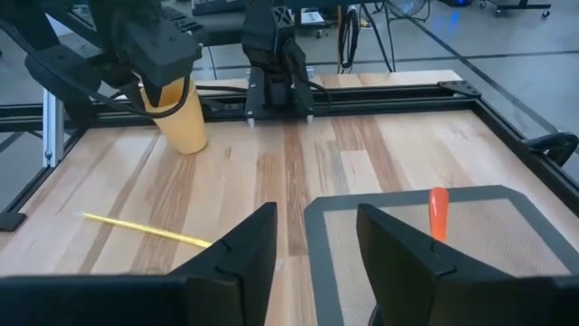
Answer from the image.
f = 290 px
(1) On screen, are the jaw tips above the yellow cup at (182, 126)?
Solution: No
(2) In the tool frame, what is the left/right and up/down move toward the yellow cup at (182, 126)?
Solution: 6.5 inches left, then 1.6 inches down
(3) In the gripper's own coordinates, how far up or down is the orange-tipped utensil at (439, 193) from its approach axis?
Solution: 2.0 inches down
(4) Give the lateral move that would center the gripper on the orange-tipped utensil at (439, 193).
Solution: 4.4 inches right
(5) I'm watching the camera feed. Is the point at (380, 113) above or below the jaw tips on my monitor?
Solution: Above
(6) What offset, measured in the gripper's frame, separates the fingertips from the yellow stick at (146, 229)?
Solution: 7.5 inches left, then 5.8 inches down, then 8.5 inches forward
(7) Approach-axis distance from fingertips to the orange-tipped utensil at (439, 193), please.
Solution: 4.9 inches
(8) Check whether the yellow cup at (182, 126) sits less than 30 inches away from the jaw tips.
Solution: Yes
